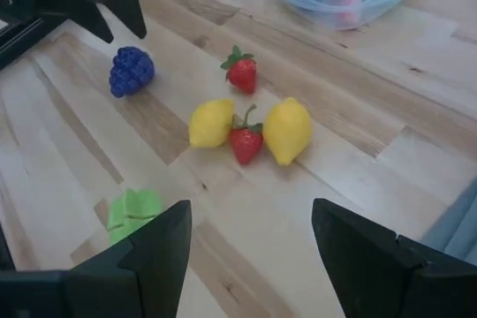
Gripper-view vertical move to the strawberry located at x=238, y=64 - Up
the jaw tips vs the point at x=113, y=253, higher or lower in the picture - Higher
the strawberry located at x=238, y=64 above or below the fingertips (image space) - Above
